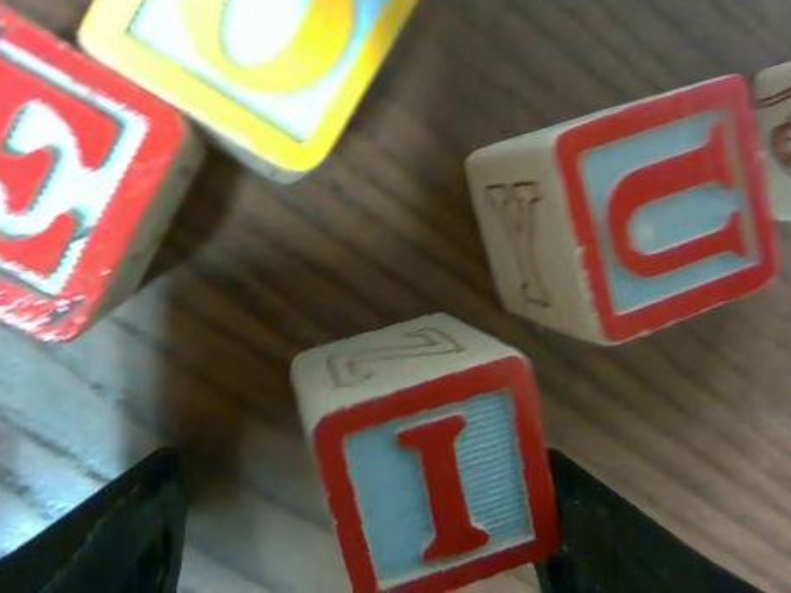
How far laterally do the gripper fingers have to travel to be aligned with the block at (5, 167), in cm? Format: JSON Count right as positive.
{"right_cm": -3.6}

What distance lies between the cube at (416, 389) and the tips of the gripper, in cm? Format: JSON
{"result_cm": 3.3}

